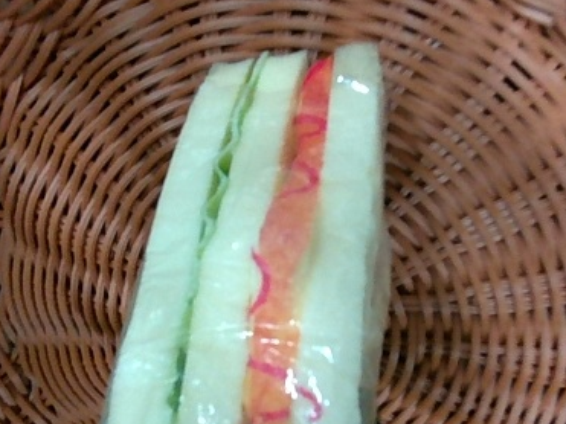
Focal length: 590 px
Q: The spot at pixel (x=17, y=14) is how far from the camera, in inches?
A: 6.7 inches
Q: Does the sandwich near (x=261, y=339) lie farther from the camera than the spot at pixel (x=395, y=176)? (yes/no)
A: no
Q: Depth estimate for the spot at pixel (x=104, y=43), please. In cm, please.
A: 18.1 centimetres
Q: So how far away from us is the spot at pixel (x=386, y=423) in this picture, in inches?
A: 7.6 inches
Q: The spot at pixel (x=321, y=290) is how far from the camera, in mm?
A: 110 millimetres
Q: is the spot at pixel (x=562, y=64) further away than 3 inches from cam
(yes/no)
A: yes
